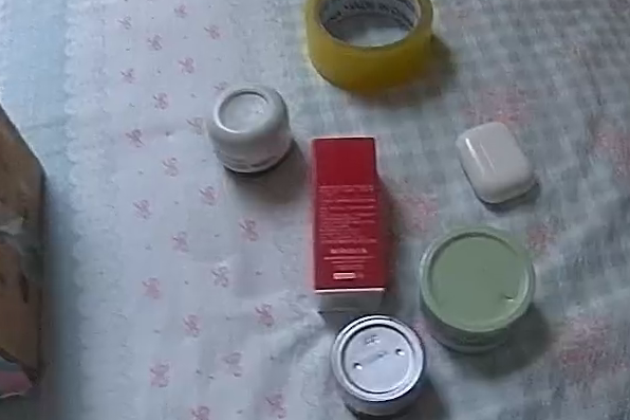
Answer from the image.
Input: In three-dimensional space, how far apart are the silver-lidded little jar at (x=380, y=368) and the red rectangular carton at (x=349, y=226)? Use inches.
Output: About 3.4 inches.
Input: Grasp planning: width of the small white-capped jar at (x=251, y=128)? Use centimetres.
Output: It measures about 5.1 centimetres.
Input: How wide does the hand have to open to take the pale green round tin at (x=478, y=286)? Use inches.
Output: 2.6 inches wide.
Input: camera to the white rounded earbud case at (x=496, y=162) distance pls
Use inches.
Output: It's about 16.4 inches away.
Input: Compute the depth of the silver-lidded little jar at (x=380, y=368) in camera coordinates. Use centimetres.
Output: Roughly 35.3 centimetres.
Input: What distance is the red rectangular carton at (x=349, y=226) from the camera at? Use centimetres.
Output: Estimated at 38.2 centimetres.
